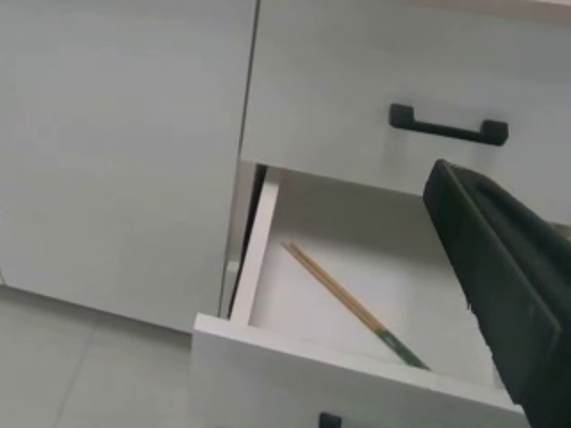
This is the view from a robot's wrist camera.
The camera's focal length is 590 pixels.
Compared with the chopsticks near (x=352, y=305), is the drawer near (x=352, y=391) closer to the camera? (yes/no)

Yes

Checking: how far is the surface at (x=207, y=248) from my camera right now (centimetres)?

80.6

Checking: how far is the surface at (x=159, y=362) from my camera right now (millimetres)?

1056

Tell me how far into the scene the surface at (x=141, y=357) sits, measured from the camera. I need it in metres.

1.054

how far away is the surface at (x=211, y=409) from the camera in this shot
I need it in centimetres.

65.0

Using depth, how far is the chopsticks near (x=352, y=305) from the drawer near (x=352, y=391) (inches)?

8.7

